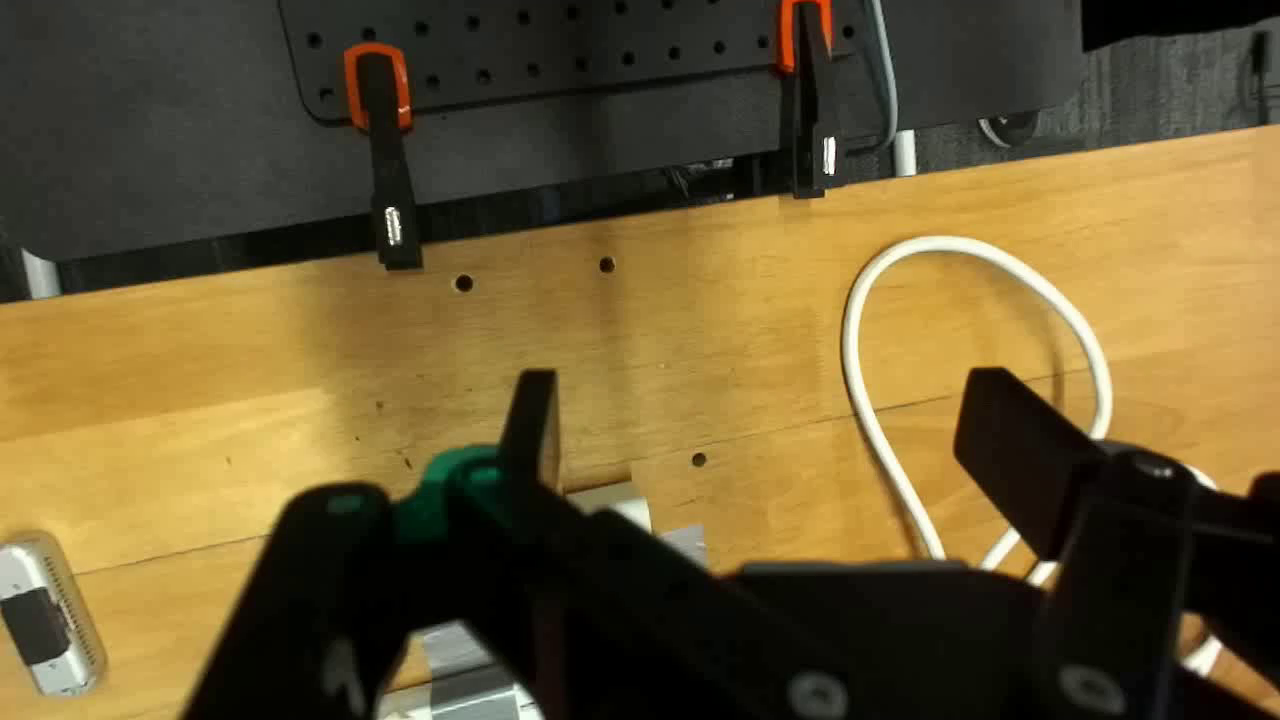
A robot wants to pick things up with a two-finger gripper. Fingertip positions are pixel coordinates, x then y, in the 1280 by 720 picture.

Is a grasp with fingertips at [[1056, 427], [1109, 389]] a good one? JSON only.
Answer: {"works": false, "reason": "off_balance"}

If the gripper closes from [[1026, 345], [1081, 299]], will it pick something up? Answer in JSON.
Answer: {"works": true}

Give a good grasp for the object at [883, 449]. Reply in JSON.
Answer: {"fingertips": [[983, 288], [1002, 237]]}

